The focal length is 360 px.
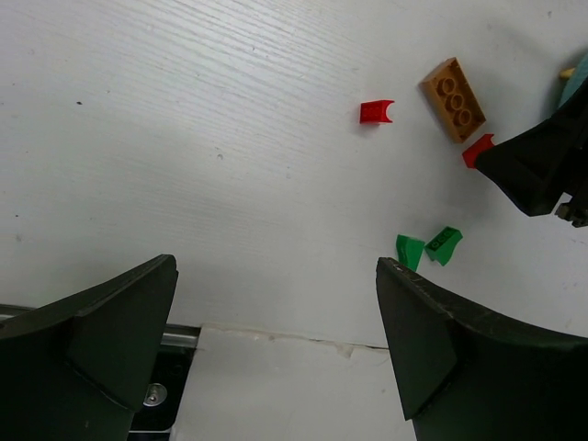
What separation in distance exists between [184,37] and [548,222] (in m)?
0.400

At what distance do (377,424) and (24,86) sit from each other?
16.13 inches

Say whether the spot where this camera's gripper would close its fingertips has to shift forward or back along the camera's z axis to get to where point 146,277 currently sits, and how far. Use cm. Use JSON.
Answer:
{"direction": "back", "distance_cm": 2.9}

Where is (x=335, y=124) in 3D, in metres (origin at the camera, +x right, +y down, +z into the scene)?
(0.038, -0.078, 0.282)

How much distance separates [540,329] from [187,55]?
0.242 m

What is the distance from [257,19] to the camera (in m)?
0.247

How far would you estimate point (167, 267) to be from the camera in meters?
0.142

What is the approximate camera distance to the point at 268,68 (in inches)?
10.10

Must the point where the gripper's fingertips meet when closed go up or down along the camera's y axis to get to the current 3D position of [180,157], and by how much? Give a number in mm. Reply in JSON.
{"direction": "up", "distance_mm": 63}

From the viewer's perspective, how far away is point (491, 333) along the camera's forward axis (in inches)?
2.80

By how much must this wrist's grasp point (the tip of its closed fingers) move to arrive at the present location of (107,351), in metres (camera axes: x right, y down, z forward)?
(-0.042, 0.017, -0.055)

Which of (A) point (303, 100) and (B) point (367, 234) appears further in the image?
(B) point (367, 234)

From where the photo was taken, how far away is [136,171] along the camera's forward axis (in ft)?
0.801

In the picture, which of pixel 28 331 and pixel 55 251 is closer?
pixel 28 331

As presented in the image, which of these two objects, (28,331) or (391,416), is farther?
(391,416)

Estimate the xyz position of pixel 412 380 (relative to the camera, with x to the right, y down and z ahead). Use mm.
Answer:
(37, 47, 107)

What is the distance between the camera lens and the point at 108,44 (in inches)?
8.77

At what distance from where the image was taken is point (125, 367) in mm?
105

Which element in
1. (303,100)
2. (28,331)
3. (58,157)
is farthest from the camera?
(303,100)

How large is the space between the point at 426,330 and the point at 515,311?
0.383m

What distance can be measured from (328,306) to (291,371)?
0.217ft

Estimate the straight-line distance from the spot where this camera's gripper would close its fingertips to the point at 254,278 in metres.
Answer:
0.145

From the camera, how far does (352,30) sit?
0.885 feet

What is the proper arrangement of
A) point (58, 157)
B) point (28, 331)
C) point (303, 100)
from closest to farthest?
point (28, 331)
point (58, 157)
point (303, 100)

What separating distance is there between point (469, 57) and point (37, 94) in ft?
1.076

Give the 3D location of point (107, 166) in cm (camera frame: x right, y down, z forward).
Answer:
(-11.9, -3.8, 23.8)

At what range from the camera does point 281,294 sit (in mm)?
301
